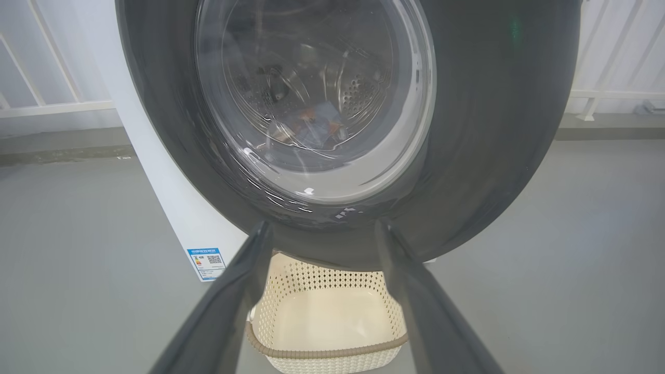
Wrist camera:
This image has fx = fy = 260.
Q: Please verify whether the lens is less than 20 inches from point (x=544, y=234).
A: no
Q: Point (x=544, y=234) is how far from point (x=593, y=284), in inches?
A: My estimate is 6.9 inches.
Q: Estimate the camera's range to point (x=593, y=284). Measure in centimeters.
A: It's roughly 57.8 centimeters from the lens.
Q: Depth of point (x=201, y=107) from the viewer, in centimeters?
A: Maybe 35.7 centimeters.
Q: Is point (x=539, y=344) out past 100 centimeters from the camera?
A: no
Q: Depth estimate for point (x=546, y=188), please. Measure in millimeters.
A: That's 917 millimeters.
